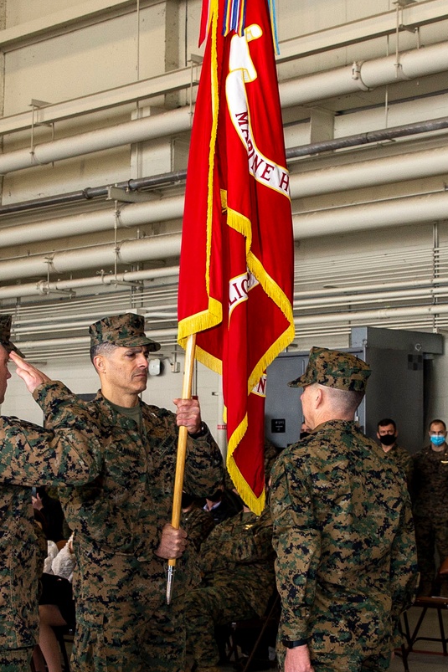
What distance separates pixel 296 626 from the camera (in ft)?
10.8

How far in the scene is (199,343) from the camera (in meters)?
4.01

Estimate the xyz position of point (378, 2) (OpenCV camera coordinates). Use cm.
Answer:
(146, -315, 1143)

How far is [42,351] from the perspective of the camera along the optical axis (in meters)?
14.5

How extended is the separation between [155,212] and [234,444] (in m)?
8.52

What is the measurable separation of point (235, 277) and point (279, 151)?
0.49 metres

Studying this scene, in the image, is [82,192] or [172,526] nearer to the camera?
[172,526]

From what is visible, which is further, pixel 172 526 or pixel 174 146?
pixel 174 146

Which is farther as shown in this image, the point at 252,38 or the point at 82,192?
the point at 82,192

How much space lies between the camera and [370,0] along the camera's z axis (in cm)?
1152

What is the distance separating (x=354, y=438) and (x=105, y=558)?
0.93 m

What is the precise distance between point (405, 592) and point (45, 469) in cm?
118

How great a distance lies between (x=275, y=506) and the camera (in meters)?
3.42

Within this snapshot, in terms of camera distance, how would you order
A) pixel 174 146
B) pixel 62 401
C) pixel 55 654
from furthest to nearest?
1. pixel 174 146
2. pixel 55 654
3. pixel 62 401

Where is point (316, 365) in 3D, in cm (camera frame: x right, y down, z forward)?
(27, 9, 355)

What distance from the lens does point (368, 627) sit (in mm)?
3381

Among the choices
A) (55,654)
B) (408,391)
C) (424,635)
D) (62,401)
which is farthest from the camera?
(408,391)

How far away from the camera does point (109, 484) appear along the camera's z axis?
3.80m

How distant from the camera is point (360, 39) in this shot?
419 inches

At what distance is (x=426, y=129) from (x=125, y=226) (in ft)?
12.2

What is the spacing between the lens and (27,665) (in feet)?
10.6

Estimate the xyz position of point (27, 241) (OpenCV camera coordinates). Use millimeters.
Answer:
(-2250, -1082, 13684)

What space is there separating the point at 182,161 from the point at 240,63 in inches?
348
